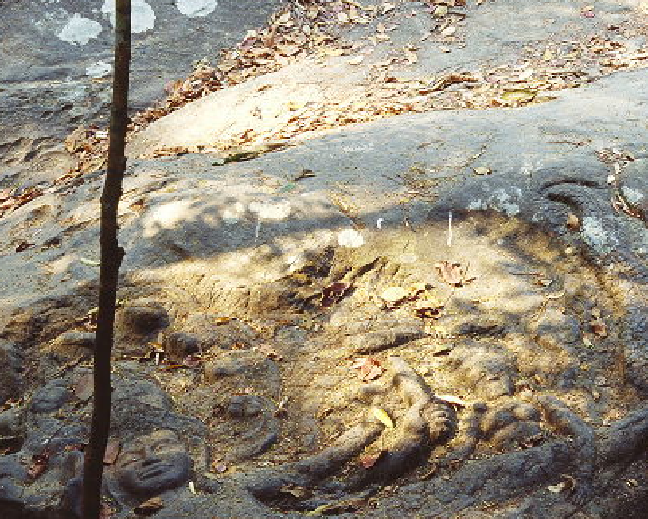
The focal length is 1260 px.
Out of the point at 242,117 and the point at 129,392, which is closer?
the point at 129,392

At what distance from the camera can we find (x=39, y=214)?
22.7 feet

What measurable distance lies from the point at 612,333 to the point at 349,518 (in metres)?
1.41

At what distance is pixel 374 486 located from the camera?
199 inches

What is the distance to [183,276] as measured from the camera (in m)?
5.92

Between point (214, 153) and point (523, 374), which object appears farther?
point (214, 153)

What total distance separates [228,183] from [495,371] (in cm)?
178

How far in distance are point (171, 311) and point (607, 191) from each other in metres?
2.06

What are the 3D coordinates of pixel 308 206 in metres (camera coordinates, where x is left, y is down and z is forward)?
(0.07, -0.25, 6.08)

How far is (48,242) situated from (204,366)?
4.32 ft

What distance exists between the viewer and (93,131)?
8568 mm

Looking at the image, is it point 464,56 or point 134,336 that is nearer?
point 134,336

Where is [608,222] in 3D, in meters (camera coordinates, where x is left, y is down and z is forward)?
(-1.29, -0.18, 5.69)

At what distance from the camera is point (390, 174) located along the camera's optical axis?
620cm

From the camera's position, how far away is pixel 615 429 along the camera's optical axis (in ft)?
16.4

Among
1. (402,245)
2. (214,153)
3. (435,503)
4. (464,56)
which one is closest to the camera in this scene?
(435,503)

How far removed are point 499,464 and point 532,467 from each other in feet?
0.45

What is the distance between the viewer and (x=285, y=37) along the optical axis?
9243mm

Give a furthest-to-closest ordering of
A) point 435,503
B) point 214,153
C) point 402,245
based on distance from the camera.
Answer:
point 214,153
point 402,245
point 435,503

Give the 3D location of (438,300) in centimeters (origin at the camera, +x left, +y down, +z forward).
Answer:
(-51, 18, 561)

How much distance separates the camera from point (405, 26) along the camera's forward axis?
8960 millimetres

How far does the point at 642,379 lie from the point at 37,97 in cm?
519

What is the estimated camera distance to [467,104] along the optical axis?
24.5 feet
